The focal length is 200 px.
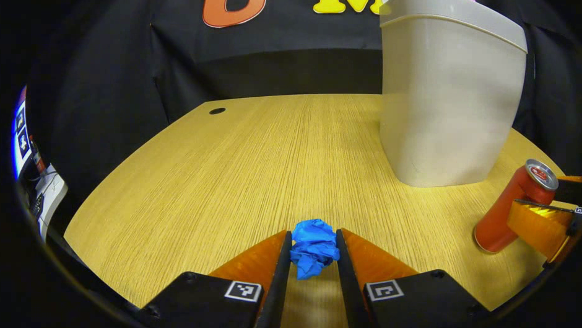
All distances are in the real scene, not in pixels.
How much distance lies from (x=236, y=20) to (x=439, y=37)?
0.653m

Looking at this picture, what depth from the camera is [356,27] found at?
1.518 ft

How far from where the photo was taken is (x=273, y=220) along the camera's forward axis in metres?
0.232

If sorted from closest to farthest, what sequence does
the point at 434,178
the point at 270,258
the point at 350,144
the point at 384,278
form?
the point at 384,278 → the point at 270,258 → the point at 434,178 → the point at 350,144

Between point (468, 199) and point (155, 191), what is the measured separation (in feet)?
1.651

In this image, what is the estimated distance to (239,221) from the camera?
0.235 meters

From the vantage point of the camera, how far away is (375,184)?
26.1 cm

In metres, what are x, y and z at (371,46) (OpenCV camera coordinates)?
(0.246, -0.429, 0.490)

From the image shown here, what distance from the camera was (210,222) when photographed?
0.235 m

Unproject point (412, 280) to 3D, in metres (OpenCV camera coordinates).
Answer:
(0.051, 0.061, 0.061)

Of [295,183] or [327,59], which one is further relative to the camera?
[327,59]

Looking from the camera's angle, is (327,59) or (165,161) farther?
(327,59)

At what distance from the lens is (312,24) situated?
18.81 inches

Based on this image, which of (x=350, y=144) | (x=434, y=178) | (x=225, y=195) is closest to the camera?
(x=434, y=178)

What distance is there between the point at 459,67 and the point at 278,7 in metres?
0.616

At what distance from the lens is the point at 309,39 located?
508 millimetres

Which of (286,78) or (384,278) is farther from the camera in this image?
(286,78)

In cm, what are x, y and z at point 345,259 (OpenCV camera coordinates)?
(3.0, 6.6, 10.3)

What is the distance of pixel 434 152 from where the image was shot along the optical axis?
0.630 feet

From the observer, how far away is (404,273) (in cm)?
7.4

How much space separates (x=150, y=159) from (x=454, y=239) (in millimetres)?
581

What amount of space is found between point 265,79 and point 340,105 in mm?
277

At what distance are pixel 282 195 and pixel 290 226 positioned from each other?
0.184ft
